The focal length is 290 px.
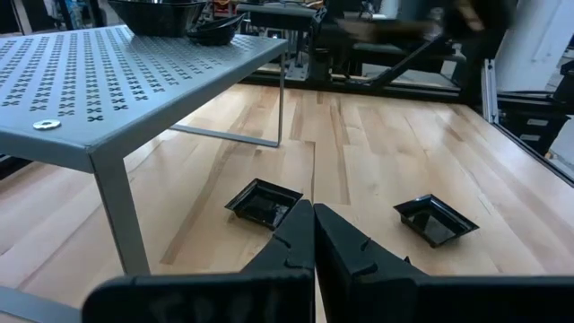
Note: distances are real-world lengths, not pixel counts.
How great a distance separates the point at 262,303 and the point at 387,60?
122.9cm

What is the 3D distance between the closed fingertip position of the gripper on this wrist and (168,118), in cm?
10.3

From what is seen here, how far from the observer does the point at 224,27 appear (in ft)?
1.057

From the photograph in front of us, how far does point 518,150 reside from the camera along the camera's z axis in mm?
519

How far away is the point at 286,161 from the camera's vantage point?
427 millimetres

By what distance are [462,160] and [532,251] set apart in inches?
7.85

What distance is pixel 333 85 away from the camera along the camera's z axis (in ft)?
2.520

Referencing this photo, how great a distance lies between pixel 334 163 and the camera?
433mm

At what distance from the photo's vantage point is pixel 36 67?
8.25 inches

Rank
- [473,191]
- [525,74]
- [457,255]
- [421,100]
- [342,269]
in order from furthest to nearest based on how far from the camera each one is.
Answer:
[525,74], [421,100], [473,191], [457,255], [342,269]

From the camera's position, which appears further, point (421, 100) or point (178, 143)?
point (421, 100)

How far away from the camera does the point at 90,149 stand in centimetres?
11.6

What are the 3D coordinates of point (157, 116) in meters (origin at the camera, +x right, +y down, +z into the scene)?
(-0.069, -0.025, 0.151)

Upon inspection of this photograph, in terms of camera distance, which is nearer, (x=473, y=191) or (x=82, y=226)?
(x=82, y=226)

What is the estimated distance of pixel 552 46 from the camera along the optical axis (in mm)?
2335

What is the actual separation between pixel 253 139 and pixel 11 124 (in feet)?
1.176

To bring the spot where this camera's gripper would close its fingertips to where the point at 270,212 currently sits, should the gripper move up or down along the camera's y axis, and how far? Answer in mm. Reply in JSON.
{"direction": "down", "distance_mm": 32}

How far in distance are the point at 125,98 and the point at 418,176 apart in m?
0.378

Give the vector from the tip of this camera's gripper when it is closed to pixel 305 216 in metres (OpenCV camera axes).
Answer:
(-0.005, -0.003, -0.019)

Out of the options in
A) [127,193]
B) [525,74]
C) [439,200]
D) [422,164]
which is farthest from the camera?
[525,74]

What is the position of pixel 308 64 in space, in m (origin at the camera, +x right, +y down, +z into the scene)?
(0.052, -0.267, 0.771)

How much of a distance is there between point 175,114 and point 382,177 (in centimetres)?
31.5

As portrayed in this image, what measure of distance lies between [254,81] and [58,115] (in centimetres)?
65.8

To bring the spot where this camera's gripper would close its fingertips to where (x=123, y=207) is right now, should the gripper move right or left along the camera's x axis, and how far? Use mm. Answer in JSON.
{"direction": "left", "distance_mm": 91}

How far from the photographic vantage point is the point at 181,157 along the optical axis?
42.0 cm

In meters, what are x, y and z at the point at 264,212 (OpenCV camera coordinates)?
(-0.027, 0.051, 0.313)
